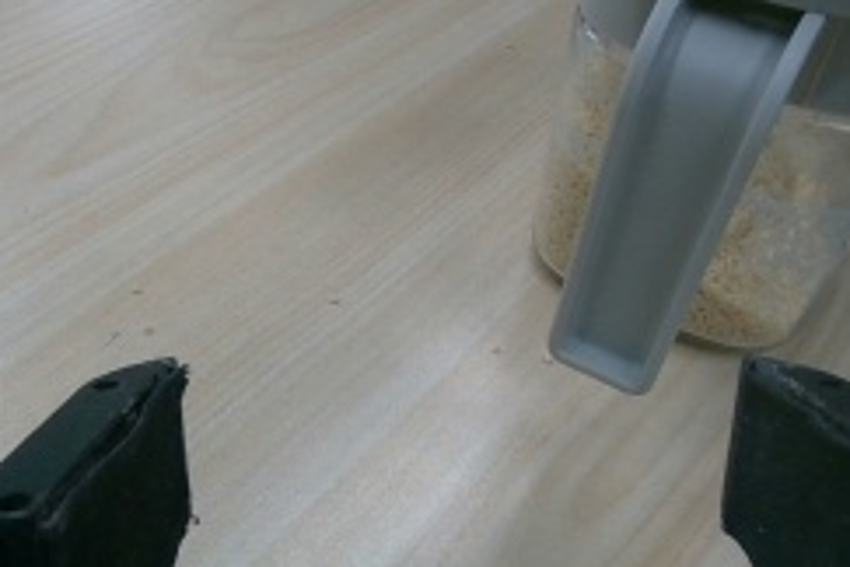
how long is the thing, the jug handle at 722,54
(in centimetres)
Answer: Roughly 6.9 centimeters.
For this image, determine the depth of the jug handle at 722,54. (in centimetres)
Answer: Approximately 11.2 centimeters.
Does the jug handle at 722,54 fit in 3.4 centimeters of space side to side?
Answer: Yes.
